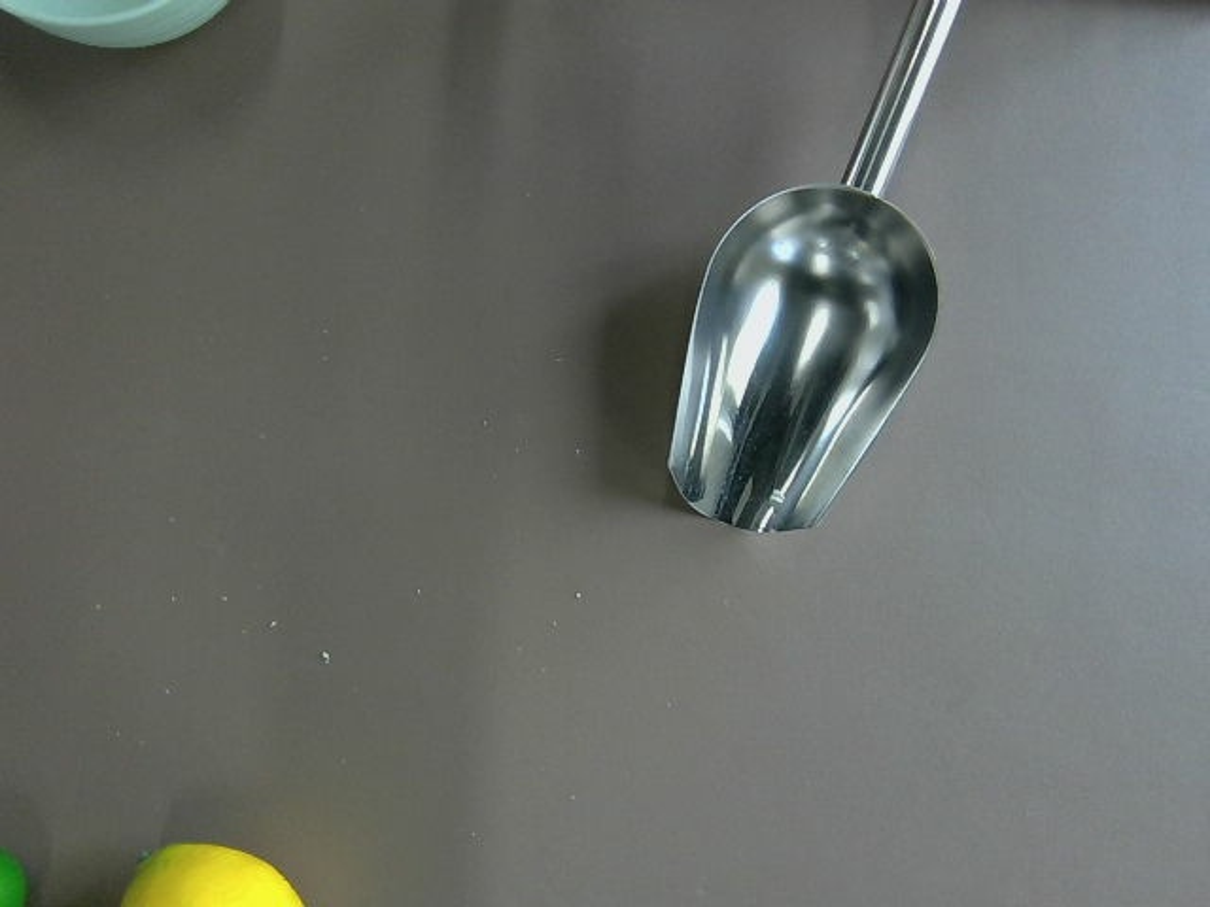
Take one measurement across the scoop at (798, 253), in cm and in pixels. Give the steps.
Physical size ≈ 8.9 cm
Opposite edges: (725, 238), (935, 282)
Size in the image = √((935 − 725)² + (282 − 238)²) = 215 px
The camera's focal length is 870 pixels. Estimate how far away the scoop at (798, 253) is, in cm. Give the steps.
Depth = focal length × physical size / size in the image = 870 × 8.9 / 215 = 36.0 cm
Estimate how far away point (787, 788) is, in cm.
38.6
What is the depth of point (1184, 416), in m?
0.405
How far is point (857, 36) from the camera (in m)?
0.414
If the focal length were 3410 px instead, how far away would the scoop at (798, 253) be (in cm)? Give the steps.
Depth = focal length × physical size / size in the image = 3410 × 8.9 / 215 = 141.2 cm
